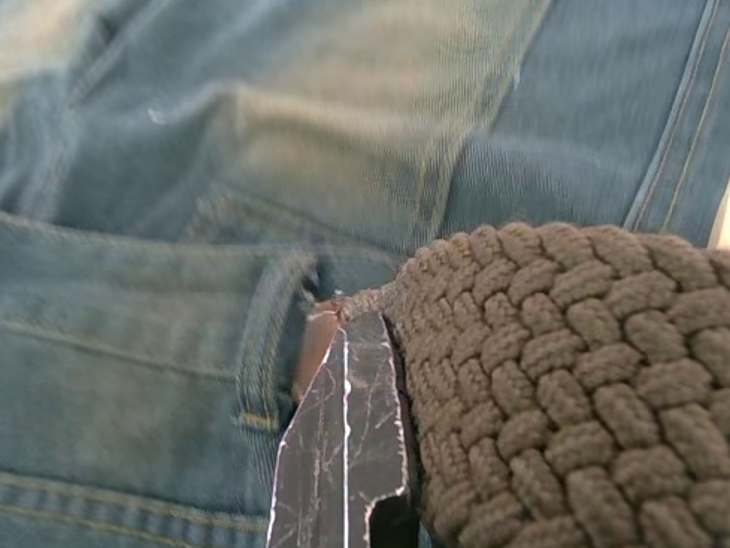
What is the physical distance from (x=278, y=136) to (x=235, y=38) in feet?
0.234

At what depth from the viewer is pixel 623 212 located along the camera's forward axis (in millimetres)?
162

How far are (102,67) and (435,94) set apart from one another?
0.577 feet

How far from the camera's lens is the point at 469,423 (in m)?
0.066

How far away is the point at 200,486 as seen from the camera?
0.535 ft

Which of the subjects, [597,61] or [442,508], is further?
[597,61]

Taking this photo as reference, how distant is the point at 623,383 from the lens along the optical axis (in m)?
0.061

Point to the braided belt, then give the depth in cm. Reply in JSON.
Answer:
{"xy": [600, 388], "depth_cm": 6.1}

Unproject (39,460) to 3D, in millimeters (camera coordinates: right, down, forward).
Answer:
(-100, 57, 179)

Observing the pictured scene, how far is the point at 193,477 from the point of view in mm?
165

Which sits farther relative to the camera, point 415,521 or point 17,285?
point 17,285

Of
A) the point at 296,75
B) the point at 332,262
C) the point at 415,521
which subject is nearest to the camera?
the point at 415,521

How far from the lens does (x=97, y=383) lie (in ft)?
0.606

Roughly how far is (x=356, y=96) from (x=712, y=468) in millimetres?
184

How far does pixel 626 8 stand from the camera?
0.197 m

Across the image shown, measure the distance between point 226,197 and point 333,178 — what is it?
0.042 m

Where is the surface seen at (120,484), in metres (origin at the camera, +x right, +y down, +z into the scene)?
(-0.071, 0.061, 0.169)

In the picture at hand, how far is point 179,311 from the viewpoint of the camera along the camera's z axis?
19.0cm
